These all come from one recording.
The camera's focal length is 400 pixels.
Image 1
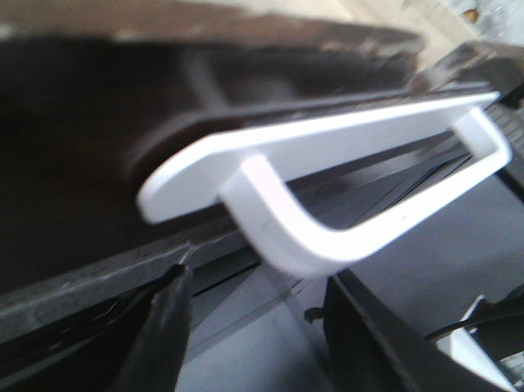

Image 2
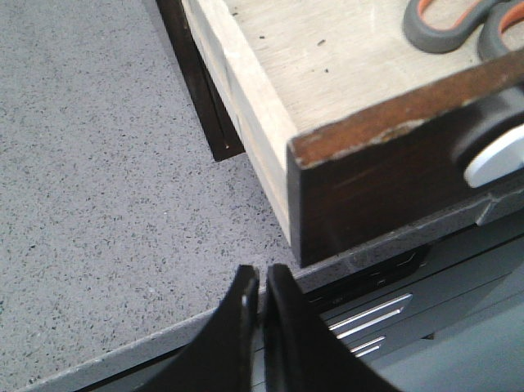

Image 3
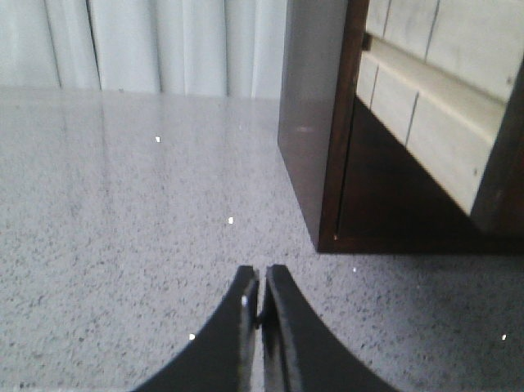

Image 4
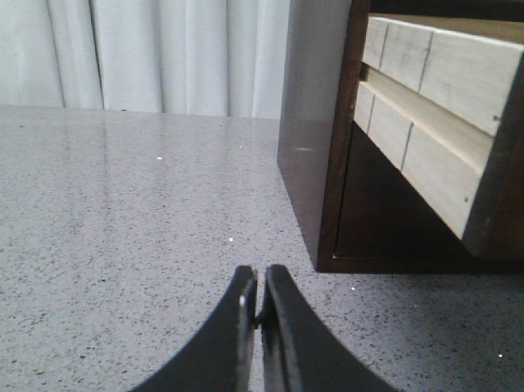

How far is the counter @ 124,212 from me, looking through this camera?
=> The camera is 37.2 centimeters from the counter @ 124,212.
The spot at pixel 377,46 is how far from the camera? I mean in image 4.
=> That's 21.8 centimeters.
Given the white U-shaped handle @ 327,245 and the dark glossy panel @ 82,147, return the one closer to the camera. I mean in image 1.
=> I'd say the dark glossy panel.
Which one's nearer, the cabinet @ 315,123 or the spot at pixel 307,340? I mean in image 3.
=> The spot at pixel 307,340 sits closer.
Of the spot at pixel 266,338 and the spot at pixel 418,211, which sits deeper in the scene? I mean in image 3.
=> Probably the spot at pixel 418,211.
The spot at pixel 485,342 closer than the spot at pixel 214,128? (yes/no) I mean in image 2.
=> No.
